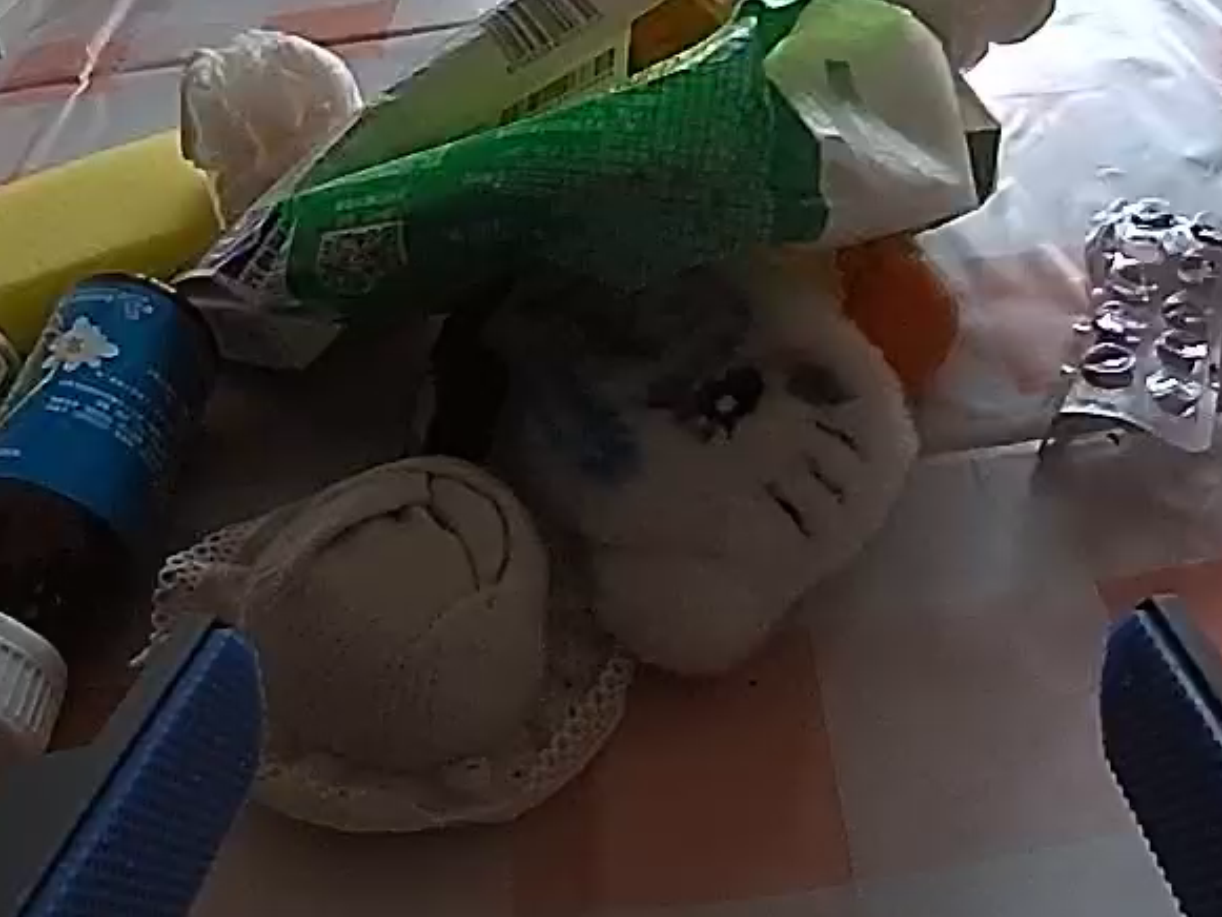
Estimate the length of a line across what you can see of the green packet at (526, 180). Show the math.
Real size ≈ 16.5 cm
Edges: (212, 249), (962, 85)
Size in pixels = √((962 - 212)² + (249 - 85)²) = 768 px
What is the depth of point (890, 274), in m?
0.259
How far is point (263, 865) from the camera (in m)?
0.200
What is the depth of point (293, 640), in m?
0.200
